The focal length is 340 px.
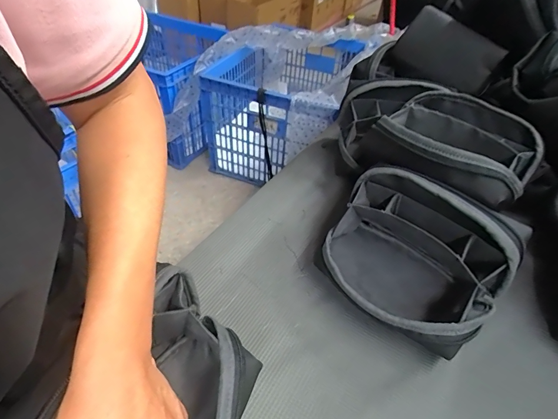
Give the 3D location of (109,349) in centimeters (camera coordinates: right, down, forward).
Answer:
(-9.7, 8.1, 19.8)

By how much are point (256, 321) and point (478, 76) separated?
1.819 ft

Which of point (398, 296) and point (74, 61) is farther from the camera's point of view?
point (398, 296)

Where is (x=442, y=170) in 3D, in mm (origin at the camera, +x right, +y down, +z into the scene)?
(164, -38, 344)

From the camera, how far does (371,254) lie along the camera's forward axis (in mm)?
391

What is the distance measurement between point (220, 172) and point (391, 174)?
64.21 inches

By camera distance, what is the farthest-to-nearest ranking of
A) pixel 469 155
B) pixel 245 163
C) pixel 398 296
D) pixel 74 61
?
pixel 245 163 → pixel 398 296 → pixel 469 155 → pixel 74 61

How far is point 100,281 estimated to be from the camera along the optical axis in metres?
0.21

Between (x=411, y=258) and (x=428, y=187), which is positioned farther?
(x=411, y=258)

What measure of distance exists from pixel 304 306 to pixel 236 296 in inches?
2.83

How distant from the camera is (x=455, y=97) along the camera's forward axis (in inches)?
16.88

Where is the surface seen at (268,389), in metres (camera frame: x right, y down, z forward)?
(-0.010, 0.160, 0.305)

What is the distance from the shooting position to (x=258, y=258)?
0.41m

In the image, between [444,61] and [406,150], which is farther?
[444,61]

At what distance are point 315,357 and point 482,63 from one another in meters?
0.58

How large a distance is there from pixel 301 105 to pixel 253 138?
1.095 ft

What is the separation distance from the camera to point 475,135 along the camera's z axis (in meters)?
0.40

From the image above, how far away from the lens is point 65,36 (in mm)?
200

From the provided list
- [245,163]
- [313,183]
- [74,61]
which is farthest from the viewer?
[245,163]

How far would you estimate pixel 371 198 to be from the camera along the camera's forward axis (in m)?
0.39

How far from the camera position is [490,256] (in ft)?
1.01

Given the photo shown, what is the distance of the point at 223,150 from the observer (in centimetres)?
186.5

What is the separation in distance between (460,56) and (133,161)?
2.062 ft
